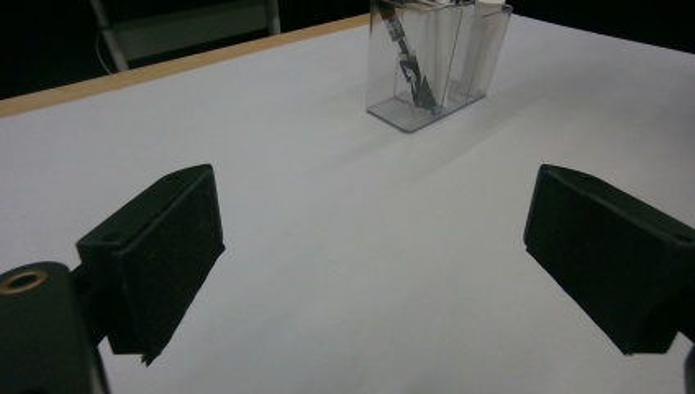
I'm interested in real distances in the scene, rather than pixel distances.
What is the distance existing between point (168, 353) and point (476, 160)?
0.826ft

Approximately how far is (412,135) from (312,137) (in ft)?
0.29

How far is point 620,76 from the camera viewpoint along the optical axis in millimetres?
419

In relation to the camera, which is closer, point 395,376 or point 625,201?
point 625,201

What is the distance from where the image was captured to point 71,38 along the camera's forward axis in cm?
142.9

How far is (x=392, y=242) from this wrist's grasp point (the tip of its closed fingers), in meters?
0.12

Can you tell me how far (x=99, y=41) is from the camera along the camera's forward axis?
58.22 inches

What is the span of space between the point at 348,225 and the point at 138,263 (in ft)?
0.59

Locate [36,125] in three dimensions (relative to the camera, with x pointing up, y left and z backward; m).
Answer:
(0.067, 0.290, -0.329)

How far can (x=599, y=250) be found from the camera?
7.5 cm

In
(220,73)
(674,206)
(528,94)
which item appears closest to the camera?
(674,206)

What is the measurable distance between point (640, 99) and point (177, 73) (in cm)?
54.3

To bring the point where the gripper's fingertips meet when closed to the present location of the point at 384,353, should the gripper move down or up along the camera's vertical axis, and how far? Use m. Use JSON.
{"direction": "down", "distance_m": 0.074}

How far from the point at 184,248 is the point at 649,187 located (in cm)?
32.7

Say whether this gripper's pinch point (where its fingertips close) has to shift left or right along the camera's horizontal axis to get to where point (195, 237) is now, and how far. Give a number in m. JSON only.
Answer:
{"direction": "left", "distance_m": 0.044}

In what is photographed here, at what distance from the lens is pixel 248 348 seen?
17.4cm

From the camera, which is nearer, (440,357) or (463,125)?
(440,357)

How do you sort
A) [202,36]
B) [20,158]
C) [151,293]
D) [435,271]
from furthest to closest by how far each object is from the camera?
1. [202,36]
2. [20,158]
3. [435,271]
4. [151,293]

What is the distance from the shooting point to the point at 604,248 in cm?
7.4

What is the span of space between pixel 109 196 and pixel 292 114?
0.17 m

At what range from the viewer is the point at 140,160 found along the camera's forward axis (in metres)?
0.29

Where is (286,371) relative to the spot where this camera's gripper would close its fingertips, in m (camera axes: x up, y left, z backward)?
(-0.079, 0.039, -0.054)

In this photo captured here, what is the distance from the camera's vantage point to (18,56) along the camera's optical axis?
4.619 feet

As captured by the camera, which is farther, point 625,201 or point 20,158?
point 20,158

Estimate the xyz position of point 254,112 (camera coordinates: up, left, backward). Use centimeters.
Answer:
(8.4, 9.2, -35.2)

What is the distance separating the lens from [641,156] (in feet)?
0.98

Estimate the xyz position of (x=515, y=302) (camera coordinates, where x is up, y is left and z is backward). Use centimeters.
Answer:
(-5.8, -9.2, -19.4)
